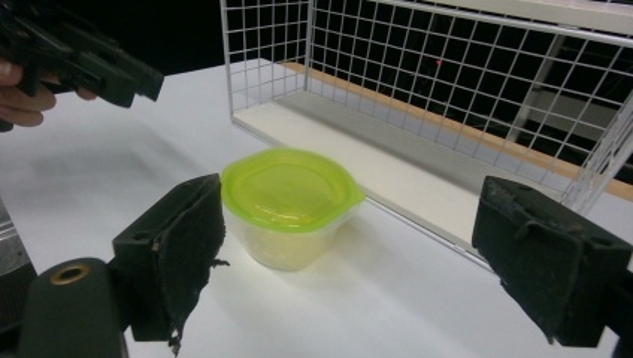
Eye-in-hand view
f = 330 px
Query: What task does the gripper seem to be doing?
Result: Picking up or placing a container
Query: Under 10 centimetres from the camera, the tub at (287, 202)?
Result: Nope
Query: Tell me the distance from the viewpoint to pixel (405, 336). (Unit: centimetres)
Result: Roughly 22.6 centimetres
Query: How much distance separates the camera from pixel (391, 246), in centimetres?
Result: Roughly 29.4 centimetres
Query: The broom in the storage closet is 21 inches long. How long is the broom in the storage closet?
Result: The broom is 21 inches long.
Query: Report the depth value at pixel (230, 199). (Unit: centimetres)
Result: Roughly 23.5 centimetres
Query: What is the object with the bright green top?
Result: It is a round plastic food container with a lid.
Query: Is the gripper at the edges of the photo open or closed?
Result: The gripper is open.
